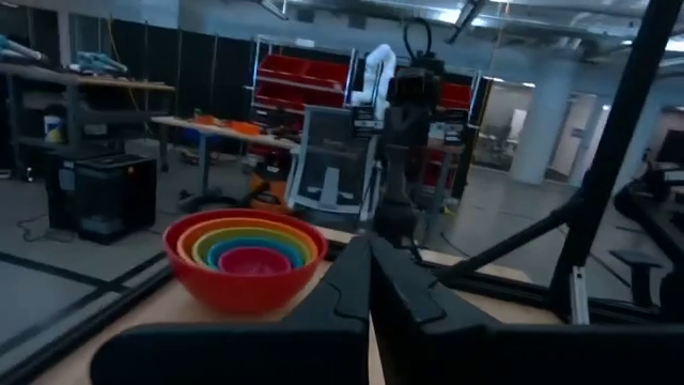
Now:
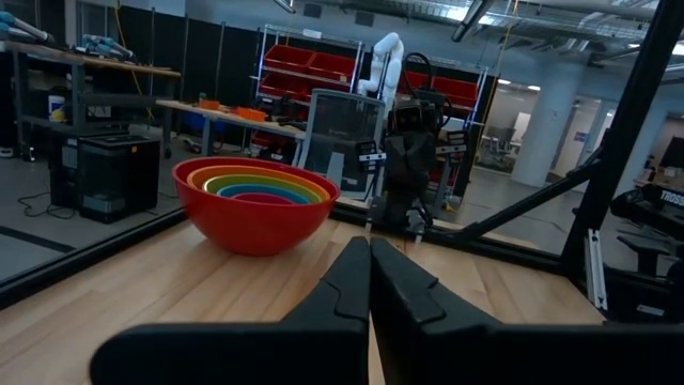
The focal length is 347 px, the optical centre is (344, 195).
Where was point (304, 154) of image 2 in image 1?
[299, 169]
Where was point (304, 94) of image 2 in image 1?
[298, 103]
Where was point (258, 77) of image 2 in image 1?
[252, 87]
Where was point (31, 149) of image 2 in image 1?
[29, 169]
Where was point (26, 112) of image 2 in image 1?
[22, 133]
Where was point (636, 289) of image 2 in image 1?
[620, 321]
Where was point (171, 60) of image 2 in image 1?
[166, 73]
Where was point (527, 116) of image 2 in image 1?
[523, 112]
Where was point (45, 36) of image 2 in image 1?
[39, 57]
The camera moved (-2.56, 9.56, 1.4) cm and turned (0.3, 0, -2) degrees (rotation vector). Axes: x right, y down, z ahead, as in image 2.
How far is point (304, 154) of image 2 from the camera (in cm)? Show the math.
Match in image 1: (299, 169)
Lens distortion: small
Corrected for the turn = (299, 169) rotated by (-0.3, 0, 2) degrees = (300, 169)
Shift in y = 169 - 154 = 15 px
Pixels from centre = 169 - 195 = -26 px
Depth = (focal length × move down - pixels from centre × move ahead) / shift = (347 × 9.56 - (-26) × 1.4) / 15 = (3317.32 - (-36.4)) / 15 = 3353.72 / 15 = 223.6 cm
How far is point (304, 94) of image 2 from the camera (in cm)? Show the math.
Match in image 1: (298, 103)
Lens distortion: small
Corrected for the turn = (298, 103) rotated by (-0.3, 0, 2) degrees = (301, 103)
Shift in y = 103 - 94 = 9 px, too small to triangulate
Depth by eye ≈ 350.4 cm
